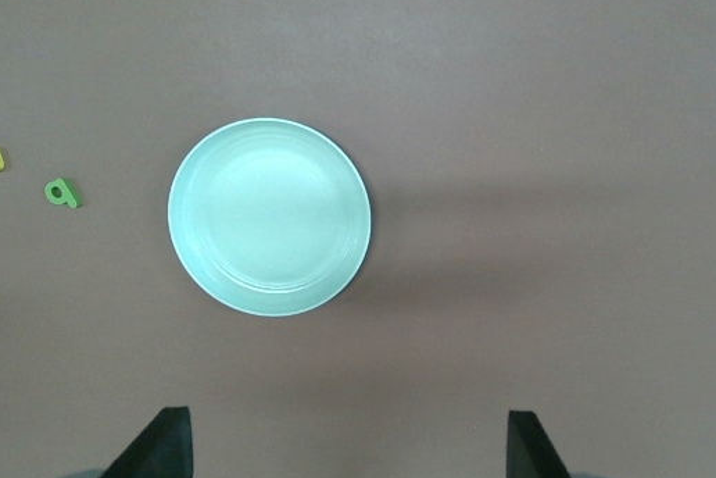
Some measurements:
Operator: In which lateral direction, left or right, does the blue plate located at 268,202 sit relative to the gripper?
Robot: Left.
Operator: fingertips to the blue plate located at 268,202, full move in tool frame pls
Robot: 10.8 centimeters left / 4.2 centimeters up / 38.6 centimeters forward.
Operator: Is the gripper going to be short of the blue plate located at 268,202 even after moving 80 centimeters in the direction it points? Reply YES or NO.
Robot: NO.
